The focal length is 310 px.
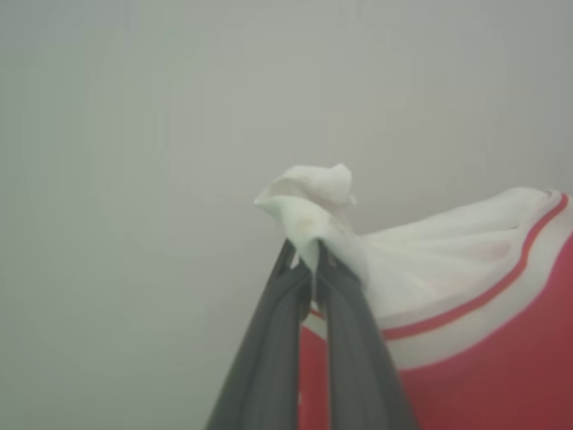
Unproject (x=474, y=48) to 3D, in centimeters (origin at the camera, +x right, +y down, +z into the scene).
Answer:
(23.4, -20.9, 35.2)

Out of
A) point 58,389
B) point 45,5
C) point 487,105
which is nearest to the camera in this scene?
point 45,5

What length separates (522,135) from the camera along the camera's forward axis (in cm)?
37.5

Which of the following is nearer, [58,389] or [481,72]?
[481,72]

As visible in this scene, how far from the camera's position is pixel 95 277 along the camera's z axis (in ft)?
1.27

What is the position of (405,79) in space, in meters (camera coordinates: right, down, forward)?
(0.146, -0.168, 0.362)

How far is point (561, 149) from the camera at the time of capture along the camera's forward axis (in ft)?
1.23

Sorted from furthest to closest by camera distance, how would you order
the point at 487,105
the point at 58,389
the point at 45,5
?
the point at 58,389
the point at 487,105
the point at 45,5

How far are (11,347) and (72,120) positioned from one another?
1.010 ft

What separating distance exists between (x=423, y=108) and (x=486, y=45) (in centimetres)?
11.0

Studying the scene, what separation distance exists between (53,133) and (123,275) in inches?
6.72

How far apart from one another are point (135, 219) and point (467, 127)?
0.42 m

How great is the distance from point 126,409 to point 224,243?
280mm

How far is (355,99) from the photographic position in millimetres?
365

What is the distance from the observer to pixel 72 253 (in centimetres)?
38.0

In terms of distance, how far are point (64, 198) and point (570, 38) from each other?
25.27 inches

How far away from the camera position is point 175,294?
1.288ft

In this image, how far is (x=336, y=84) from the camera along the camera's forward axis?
1.181 ft

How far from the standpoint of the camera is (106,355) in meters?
0.42

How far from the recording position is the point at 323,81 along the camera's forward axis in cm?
35.9

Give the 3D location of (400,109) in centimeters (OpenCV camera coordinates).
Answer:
(14.2, -13.3, 37.0)

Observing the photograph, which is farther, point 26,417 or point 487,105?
point 26,417

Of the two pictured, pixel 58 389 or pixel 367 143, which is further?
pixel 58 389
